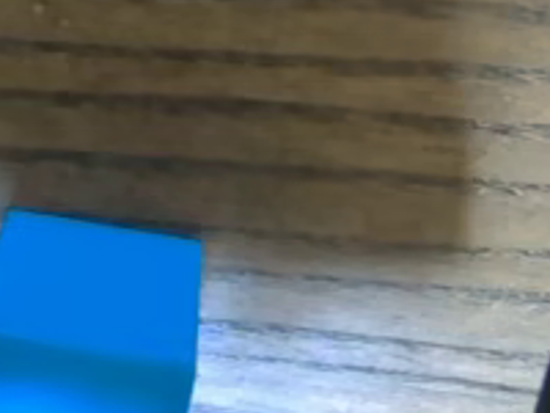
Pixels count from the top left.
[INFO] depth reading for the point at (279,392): 132 millimeters
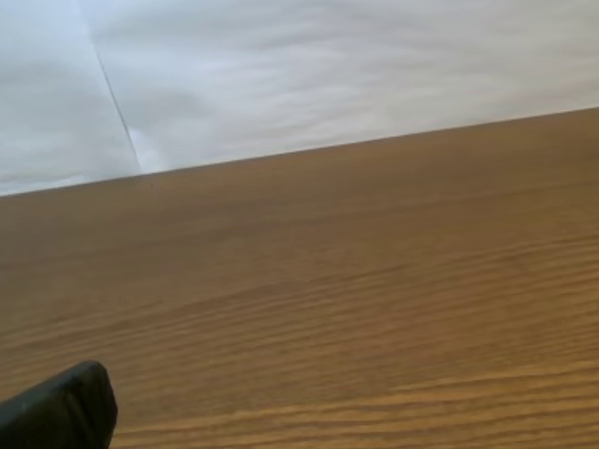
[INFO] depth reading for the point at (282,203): 541 millimeters
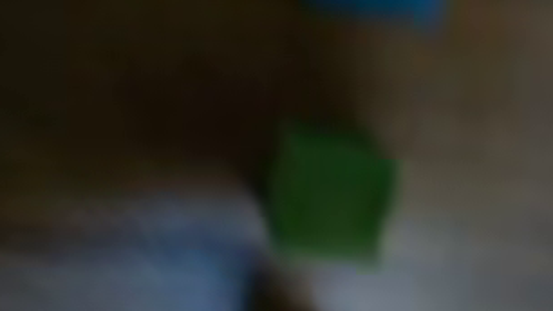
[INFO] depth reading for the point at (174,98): 147 millimeters
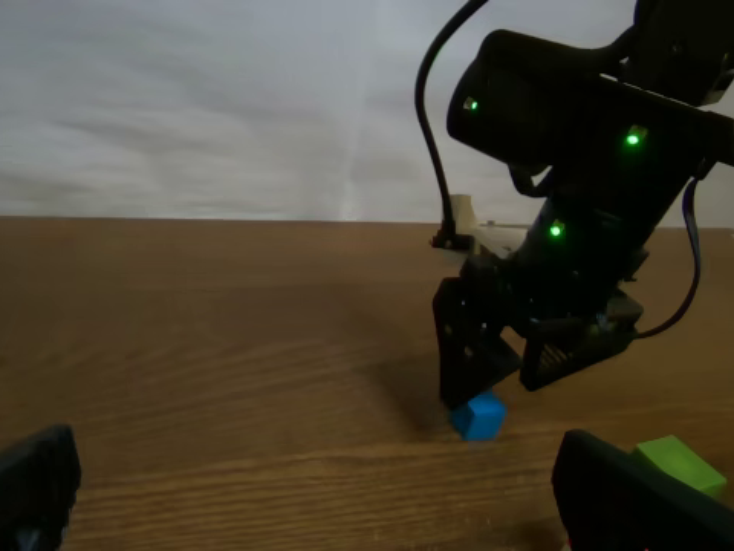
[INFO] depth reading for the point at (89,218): 560 millimeters
